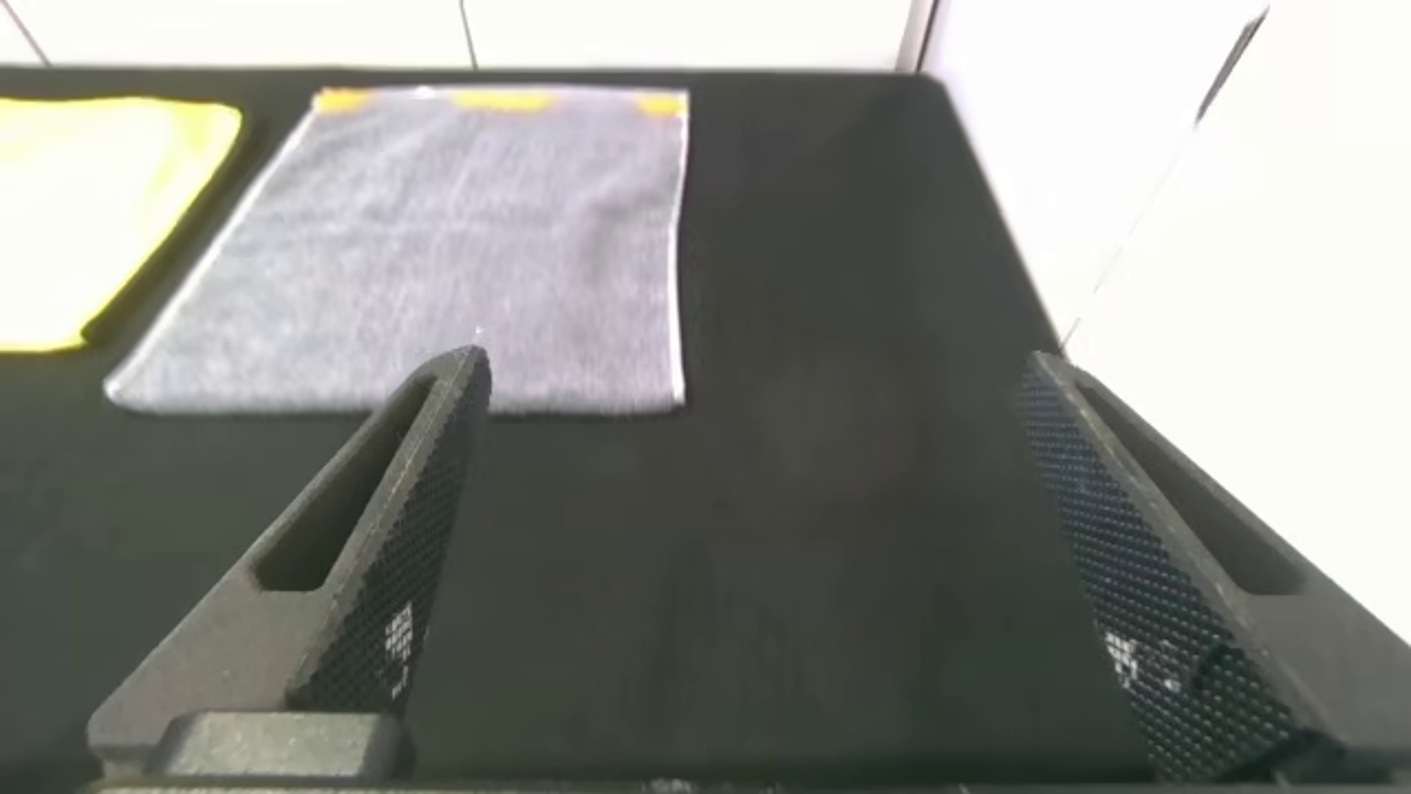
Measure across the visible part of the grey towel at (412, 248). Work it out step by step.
Physical span ≈ 32.0 cm
Endpoints: (213, 248), (674, 250)
Apparent span = √((674 − 213)² + (250 − 248)²) = 461 px
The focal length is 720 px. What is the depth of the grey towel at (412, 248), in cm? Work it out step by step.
Depth = focal length × physical span / apparent span = 720 × 32.0 / 461 = 50.0 cm
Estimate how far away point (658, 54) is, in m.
0.678
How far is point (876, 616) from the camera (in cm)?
33.5
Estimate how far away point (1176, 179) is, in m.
0.348
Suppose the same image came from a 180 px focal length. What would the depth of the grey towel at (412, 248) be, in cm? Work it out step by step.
Depth = focal length × physical span / apparent span = 180 × 32.0 / 461 = 12.5 cm
